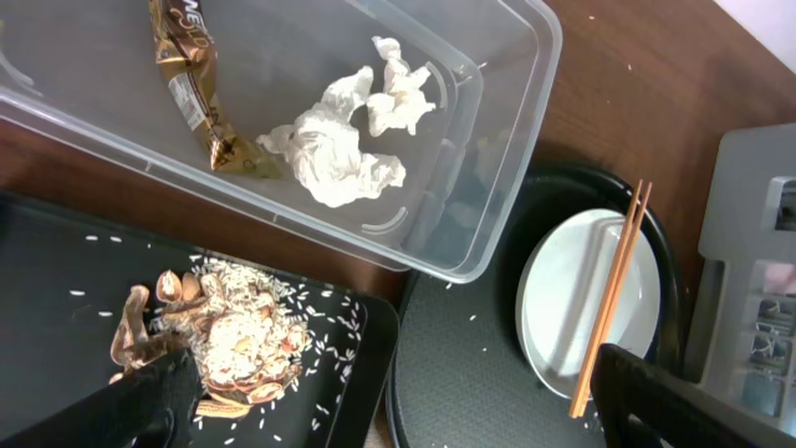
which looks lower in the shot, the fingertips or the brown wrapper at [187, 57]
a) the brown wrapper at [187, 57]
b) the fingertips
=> b) the fingertips
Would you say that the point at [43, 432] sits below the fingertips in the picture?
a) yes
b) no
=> a) yes
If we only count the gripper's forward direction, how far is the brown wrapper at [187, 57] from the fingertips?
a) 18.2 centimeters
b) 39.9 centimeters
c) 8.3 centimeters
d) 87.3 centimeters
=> a) 18.2 centimeters
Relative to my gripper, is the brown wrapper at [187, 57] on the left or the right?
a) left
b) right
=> a) left
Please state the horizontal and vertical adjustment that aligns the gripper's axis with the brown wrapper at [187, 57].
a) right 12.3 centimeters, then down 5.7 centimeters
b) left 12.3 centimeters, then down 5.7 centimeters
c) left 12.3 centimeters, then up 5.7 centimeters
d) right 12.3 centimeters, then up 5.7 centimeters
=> c) left 12.3 centimeters, then up 5.7 centimeters
